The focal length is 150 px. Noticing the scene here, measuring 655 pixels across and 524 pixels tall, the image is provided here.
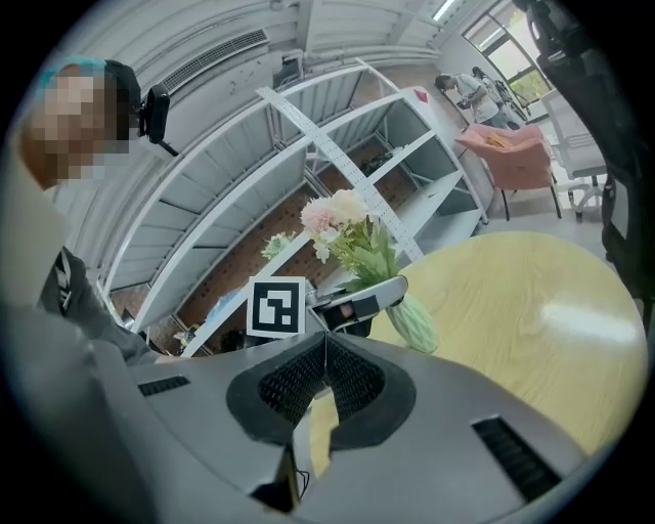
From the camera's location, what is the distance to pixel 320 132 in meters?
0.752

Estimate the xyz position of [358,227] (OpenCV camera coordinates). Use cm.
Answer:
(3.6, -3.8, 17.9)

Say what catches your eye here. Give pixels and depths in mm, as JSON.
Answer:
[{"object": "vase", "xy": [411, 321], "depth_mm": 183}]

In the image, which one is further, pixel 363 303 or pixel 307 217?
pixel 307 217

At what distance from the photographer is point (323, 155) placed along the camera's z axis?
33.13 inches

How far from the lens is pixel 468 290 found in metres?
0.234

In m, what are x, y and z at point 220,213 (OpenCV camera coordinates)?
(-0.547, -0.234, 0.675)

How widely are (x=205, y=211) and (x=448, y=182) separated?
210.9cm

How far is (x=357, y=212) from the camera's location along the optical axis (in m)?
0.171

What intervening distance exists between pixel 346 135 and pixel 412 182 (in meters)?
0.942

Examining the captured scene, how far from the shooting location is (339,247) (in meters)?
0.186

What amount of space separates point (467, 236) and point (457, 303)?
1.214 meters

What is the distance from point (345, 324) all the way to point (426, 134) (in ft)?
4.907

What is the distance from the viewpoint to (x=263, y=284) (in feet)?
0.487

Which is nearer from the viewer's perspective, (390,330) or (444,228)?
(390,330)

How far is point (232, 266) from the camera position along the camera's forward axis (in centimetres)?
129.5

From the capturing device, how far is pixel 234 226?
3.446ft

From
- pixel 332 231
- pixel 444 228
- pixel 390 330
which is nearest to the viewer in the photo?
pixel 332 231
